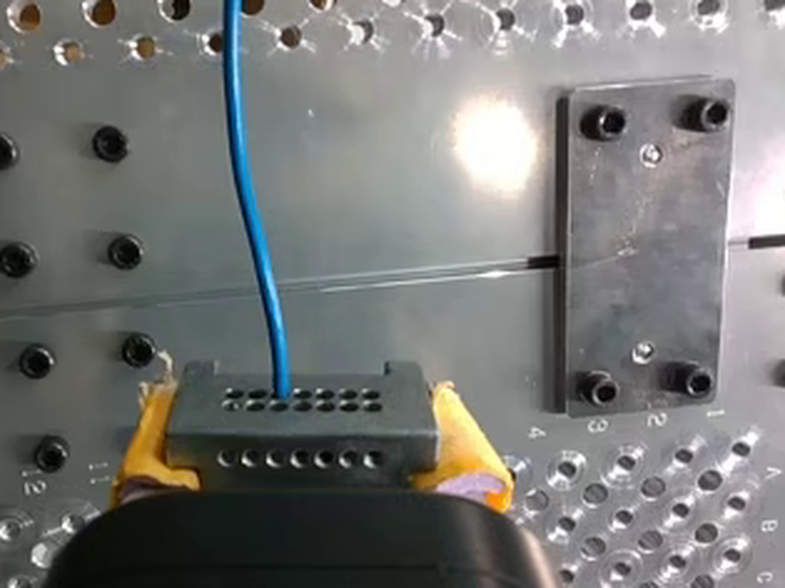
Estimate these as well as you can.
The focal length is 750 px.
(1) Compute the depth of the grey connector at column 300, row 412 in camera coordinates.
[a] 7.3 centimetres
[b] 11.3 centimetres
[c] 4.7 centimetres
Solution: [b] 11.3 centimetres
(2) For this image, determine the depth of the black bracket plate at column 646, row 245.
[a] 22.6 centimetres
[b] 38.4 centimetres
[c] 13.3 centimetres
Solution: [a] 22.6 centimetres
(3) If you measured straight from the grey connector at column 300, row 412 to the black bracket plate at column 646, row 245 with a ruler, what would you get?
[a] 9.6 centimetres
[b] 15.8 centimetres
Solution: [b] 15.8 centimetres
(4) Can you estimate how long the black bracket plate at column 646, row 245 is?
[a] 9.9 centimetres
[b] 27.1 centimetres
[c] 16.4 centimetres
Solution: [a] 9.9 centimetres
(5) Estimate the black bracket plate at column 646, row 245's real width, not how big it looks in the image.
[a] 2.0 centimetres
[b] 5.1 centimetres
[c] 3.2 centimetres
[d] 8.0 centimetres
Solution: [b] 5.1 centimetres
